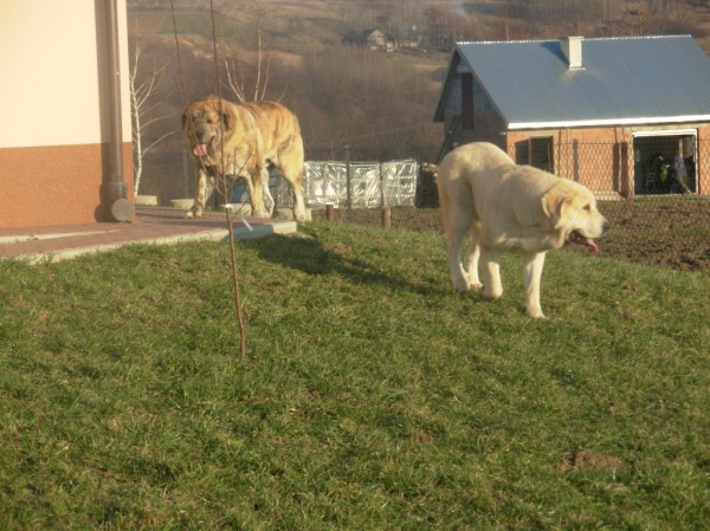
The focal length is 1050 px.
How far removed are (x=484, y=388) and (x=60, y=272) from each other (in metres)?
3.48

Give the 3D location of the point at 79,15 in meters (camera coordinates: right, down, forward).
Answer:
(-2.89, -2.62, 11.05)

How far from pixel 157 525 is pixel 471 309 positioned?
153 inches

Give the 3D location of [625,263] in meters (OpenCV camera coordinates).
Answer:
(3.01, -0.03, 11.71)

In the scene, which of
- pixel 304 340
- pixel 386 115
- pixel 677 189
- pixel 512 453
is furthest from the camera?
pixel 386 115

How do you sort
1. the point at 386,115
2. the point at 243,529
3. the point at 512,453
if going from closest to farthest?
the point at 243,529
the point at 512,453
the point at 386,115

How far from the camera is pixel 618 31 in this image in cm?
7794

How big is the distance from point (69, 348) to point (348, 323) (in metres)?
1.99

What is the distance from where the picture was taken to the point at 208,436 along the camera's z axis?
5.54 meters

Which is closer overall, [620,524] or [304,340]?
[620,524]

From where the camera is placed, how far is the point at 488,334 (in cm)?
761

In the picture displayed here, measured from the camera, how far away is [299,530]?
4.85 metres

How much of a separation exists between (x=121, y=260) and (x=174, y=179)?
2611 centimetres

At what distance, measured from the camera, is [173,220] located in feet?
37.6

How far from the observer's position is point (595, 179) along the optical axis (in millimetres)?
33344

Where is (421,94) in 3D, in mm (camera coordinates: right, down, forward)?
(4764, -12225, 75000)

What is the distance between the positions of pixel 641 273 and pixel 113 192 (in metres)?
5.52

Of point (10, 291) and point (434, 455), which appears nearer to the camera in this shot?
point (434, 455)

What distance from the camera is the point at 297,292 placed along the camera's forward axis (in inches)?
319

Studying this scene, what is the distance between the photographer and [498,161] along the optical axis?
8500 mm

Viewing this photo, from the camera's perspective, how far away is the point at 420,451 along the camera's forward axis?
5641 millimetres

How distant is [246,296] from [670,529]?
12.3ft
